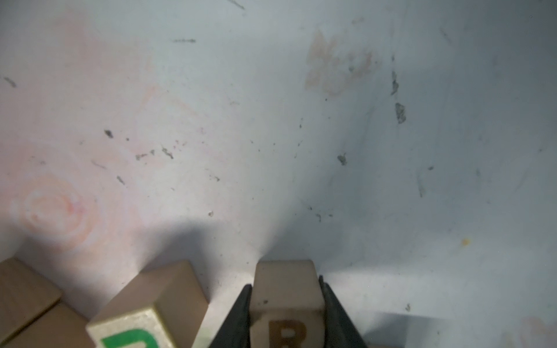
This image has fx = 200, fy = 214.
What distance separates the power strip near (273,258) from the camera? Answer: not found
Estimate depth: the green letter near (145,319). Answer: 0.075 m
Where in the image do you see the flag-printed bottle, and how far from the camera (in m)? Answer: no flag-printed bottle in this image
